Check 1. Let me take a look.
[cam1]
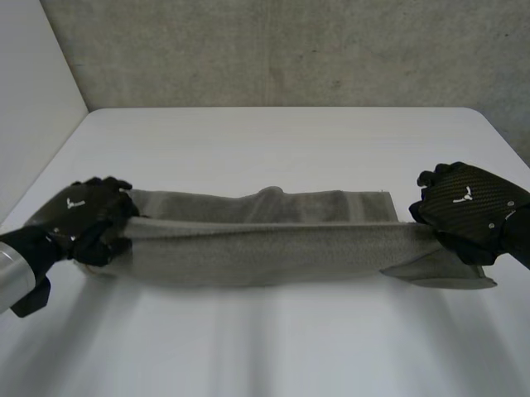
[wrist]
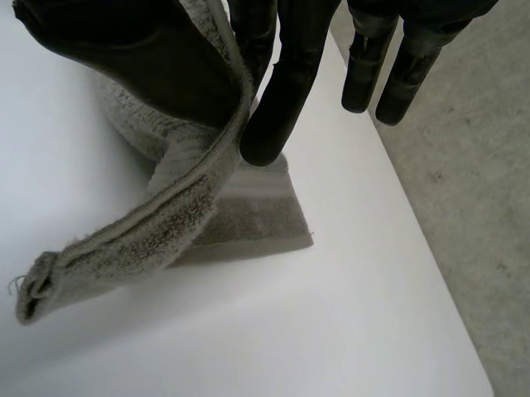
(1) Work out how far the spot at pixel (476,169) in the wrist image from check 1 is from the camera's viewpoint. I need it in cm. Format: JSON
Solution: {"answer_cm": 62.7}
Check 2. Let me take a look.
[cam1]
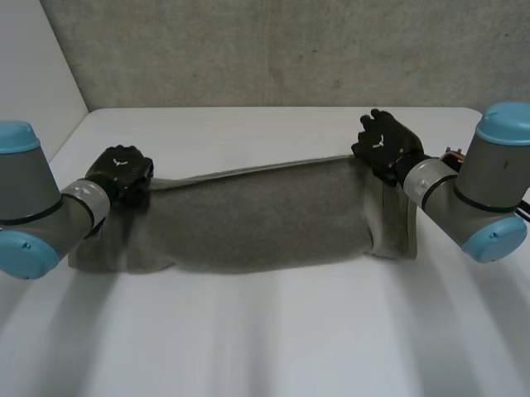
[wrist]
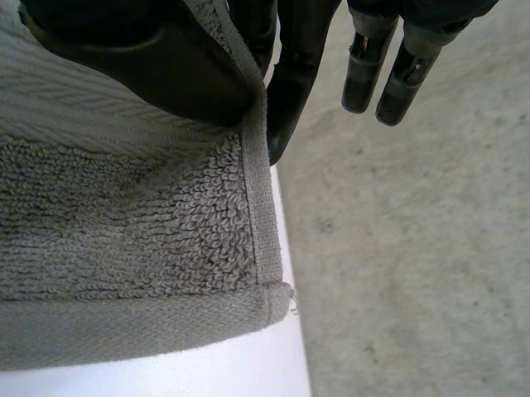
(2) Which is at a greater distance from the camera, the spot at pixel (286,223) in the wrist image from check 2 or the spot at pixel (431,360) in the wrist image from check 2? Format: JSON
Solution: {"answer": "spot at pixel (286,223) in the wrist image from check 2"}
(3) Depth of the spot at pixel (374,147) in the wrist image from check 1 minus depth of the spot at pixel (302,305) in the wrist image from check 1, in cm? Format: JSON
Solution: {"answer_cm": 34.3}
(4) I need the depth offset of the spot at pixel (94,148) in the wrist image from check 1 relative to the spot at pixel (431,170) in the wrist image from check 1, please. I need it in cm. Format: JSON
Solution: {"answer_cm": -40.6}
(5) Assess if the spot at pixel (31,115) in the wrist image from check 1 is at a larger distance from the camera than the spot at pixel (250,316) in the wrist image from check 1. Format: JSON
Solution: {"answer": false}
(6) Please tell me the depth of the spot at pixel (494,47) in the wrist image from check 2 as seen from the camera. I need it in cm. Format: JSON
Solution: {"answer_cm": 48.9}
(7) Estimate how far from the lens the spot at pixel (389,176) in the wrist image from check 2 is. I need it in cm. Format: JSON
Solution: {"answer_cm": 52.8}
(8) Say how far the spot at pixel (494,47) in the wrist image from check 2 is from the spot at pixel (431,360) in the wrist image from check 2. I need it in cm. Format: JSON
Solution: {"answer_cm": 47.6}
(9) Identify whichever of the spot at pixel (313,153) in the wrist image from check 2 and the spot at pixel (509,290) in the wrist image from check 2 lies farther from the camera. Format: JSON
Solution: {"answer": "spot at pixel (313,153) in the wrist image from check 2"}
